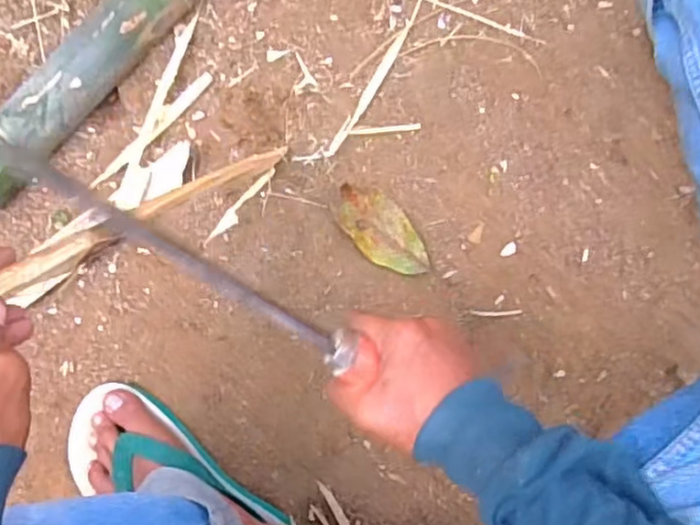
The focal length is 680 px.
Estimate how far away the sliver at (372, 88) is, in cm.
62.5
